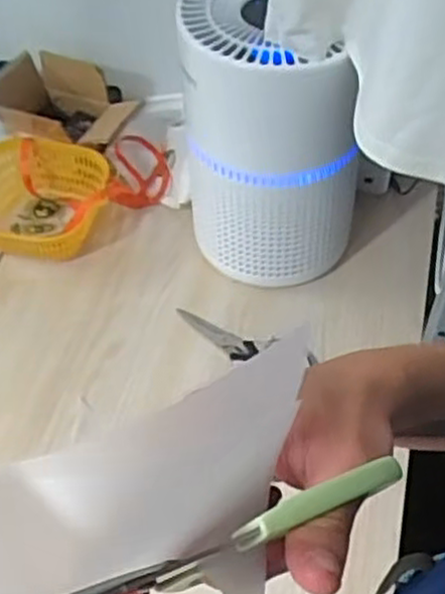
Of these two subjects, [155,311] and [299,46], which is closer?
[299,46]

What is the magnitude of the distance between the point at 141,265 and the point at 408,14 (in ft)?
1.635

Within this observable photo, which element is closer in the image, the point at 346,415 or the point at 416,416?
the point at 346,415

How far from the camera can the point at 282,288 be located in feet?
3.021

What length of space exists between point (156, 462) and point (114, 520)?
0.020 meters

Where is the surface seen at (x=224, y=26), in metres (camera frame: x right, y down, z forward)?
(0.003, -0.251, 0.732)

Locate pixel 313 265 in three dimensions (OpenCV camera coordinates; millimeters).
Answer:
(108, -37, 896)

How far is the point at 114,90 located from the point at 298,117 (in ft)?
1.551

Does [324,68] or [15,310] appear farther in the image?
[15,310]

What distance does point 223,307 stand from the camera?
913 mm

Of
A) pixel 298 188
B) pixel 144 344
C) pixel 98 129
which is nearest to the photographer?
pixel 298 188

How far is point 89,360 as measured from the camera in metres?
0.887

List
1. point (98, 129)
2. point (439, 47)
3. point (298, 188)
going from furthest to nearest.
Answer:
point (98, 129), point (298, 188), point (439, 47)

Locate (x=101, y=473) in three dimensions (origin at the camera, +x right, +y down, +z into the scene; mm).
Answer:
(-33, 48, 206)

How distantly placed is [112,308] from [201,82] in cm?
30.9

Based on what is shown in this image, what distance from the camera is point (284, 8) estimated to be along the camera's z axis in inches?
26.33

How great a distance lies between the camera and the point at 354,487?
25.6cm

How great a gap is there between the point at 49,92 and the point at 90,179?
6.34 inches

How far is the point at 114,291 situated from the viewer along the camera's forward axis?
3.069 ft

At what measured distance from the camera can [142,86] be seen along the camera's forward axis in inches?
47.84

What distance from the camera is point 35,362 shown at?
896 millimetres

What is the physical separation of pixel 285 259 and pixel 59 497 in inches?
27.18

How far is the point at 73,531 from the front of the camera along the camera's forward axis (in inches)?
8.06
